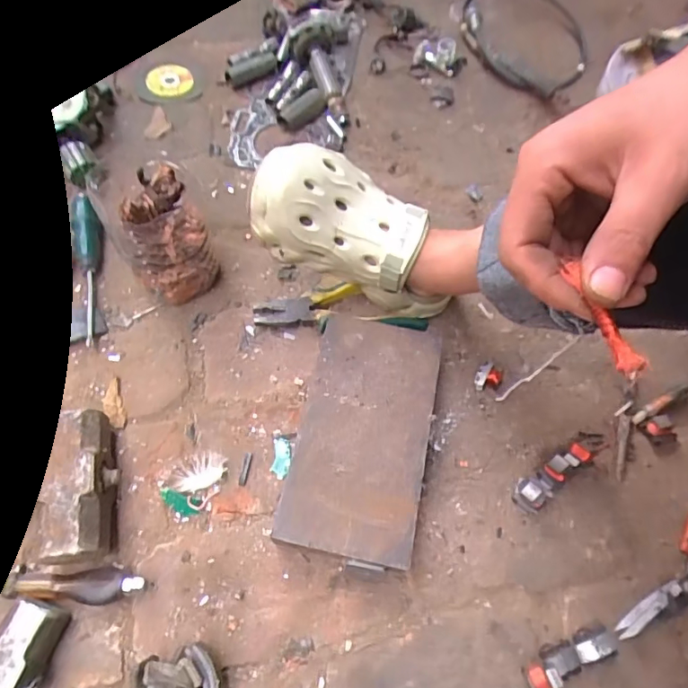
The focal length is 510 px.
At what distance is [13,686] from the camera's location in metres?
0.38

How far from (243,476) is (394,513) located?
151 mm

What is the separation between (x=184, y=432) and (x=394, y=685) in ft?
0.96

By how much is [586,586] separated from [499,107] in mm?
596

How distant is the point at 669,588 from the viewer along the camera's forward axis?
0.47 meters

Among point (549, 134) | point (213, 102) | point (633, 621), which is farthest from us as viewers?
point (213, 102)

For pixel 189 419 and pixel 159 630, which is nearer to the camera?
pixel 159 630

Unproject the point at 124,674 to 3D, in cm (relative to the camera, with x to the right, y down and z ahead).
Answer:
(-18.0, 27.1, 42.2)

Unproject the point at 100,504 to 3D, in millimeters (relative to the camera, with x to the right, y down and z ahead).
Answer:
(-210, 138, 443)

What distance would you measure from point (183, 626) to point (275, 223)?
0.35 meters

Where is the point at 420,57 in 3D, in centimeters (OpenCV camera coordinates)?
(10.1, -37.6, 67.6)

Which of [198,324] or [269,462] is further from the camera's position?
[198,324]

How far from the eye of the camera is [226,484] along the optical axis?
48.8cm

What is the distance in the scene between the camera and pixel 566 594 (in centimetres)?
47.9

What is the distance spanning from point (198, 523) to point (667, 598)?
1.434 feet

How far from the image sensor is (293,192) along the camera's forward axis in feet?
1.35

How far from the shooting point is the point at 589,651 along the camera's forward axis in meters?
0.44

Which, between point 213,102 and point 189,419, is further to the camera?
point 213,102

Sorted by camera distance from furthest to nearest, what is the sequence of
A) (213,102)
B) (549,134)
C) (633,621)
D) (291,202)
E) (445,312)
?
1. (213,102)
2. (445,312)
3. (633,621)
4. (291,202)
5. (549,134)

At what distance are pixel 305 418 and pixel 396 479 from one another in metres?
0.10

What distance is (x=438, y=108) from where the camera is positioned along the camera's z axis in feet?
2.23

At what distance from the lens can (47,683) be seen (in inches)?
16.28

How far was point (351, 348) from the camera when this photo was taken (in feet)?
1.63
